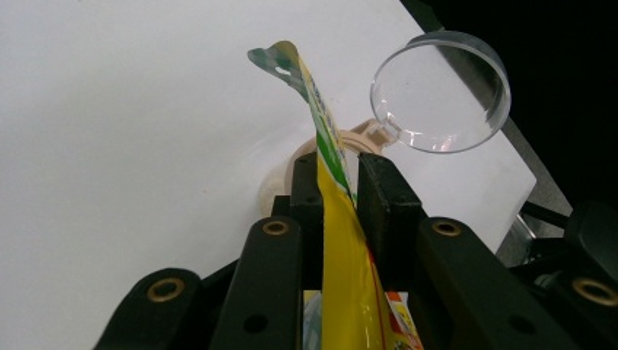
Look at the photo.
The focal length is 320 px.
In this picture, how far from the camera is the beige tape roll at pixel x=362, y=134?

23.7cm

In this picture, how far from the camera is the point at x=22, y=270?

21.1cm

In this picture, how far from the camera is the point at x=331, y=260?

8.0cm

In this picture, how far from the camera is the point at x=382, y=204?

8.0cm

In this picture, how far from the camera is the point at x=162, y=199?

25.4cm

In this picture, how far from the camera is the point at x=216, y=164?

27.6cm

